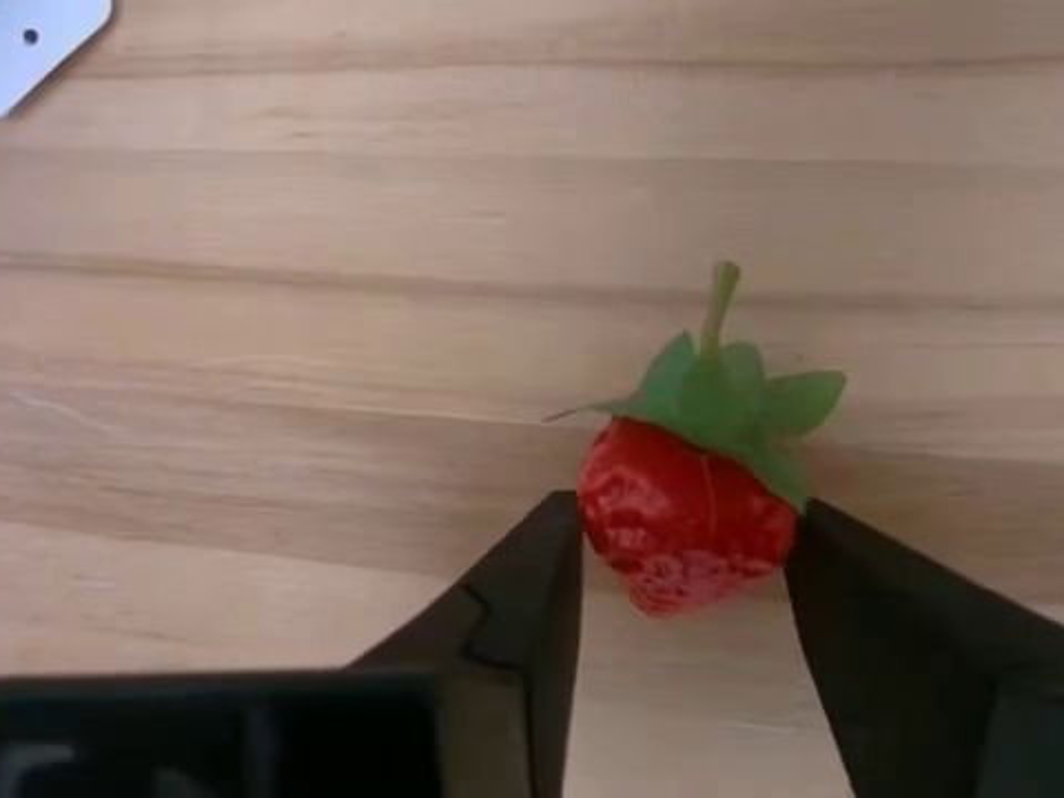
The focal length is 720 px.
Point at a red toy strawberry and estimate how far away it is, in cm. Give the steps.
Position in the image: (683, 510)
Edges: (636, 388), (795, 539)
Size in the image = √((795 - 636)² + (539 - 388)²) = 219 px
True size ≈ 3.1 cm
Depth = focal length · true size / size in the image = 720 · 3.1 / 219 = 10.2 cm
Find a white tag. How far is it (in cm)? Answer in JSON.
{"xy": [3, 34], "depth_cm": 14.1}
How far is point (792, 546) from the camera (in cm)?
9.8
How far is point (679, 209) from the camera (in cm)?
12.3
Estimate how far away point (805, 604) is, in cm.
9.7
